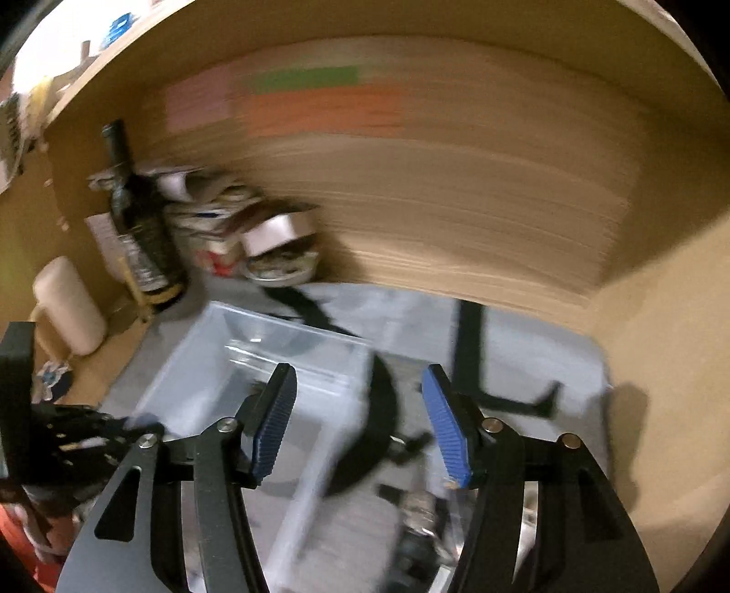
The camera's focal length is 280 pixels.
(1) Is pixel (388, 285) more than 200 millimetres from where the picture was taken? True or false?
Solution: True
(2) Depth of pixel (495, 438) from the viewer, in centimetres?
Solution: Approximately 6.8 centimetres
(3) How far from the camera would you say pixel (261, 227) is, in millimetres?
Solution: Approximately 333 millimetres
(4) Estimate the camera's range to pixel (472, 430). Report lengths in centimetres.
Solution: Approximately 7.3 centimetres
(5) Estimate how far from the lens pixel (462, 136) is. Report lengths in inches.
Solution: Approximately 10.2 inches
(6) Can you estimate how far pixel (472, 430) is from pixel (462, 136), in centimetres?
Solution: Approximately 30.4 centimetres
